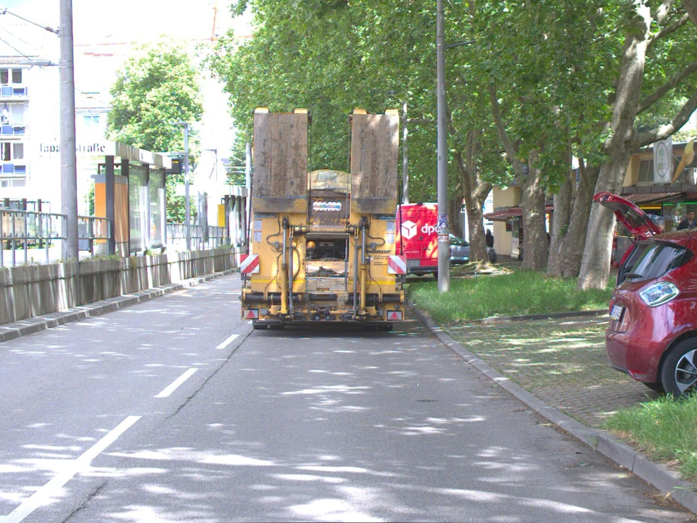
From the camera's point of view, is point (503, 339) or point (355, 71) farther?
point (355, 71)

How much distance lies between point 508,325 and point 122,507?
1693 centimetres

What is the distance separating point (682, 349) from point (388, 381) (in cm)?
431

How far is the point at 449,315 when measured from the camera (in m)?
26.4

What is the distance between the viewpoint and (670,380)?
41.7 ft

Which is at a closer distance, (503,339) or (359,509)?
(359,509)

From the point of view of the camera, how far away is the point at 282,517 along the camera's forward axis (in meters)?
8.41

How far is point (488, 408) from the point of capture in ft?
45.1

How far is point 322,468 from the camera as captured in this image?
10.2 meters

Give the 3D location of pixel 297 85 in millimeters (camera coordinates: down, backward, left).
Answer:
(-6294, -53663, 1828)

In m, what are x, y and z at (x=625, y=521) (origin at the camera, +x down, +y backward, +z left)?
(1.45, -8.37, -1.55)

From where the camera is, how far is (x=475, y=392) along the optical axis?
49.6 feet

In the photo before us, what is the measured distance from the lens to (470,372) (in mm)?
17073

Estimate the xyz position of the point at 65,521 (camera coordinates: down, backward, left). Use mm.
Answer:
(1411, -8148, 1545)

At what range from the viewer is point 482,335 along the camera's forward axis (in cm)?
2318

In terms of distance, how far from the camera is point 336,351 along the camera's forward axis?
20.4m

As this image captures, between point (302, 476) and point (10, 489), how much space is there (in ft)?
6.24

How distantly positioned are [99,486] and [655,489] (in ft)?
11.5

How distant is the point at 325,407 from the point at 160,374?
11.4ft

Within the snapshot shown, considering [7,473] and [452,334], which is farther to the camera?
[452,334]

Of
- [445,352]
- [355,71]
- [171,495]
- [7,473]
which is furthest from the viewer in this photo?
[355,71]

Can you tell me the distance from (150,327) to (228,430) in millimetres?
12976

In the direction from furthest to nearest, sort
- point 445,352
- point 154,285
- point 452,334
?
point 154,285 > point 452,334 > point 445,352
